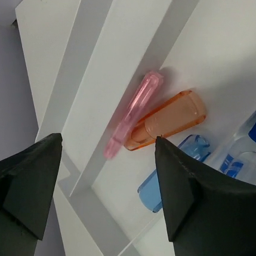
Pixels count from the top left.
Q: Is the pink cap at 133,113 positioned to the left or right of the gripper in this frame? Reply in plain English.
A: With respect to the fingers, the pink cap at 133,113 is located on the right.
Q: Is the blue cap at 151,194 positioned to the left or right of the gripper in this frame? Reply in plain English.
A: With respect to the fingers, the blue cap at 151,194 is located on the right.
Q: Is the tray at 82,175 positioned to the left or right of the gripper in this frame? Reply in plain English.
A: With respect to the fingers, the tray at 82,175 is located on the left.
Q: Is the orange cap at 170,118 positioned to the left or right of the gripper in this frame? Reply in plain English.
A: With respect to the fingers, the orange cap at 170,118 is located on the right.
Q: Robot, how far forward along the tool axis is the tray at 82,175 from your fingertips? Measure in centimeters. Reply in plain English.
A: The forward distance from the fingertips along the tool axis to the tray at 82,175 is 3.0 centimeters.
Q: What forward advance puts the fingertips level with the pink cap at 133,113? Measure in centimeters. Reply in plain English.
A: The pink cap at 133,113 lies ahead of the gripper tips, along the gripper axis, by 4.5 centimeters.
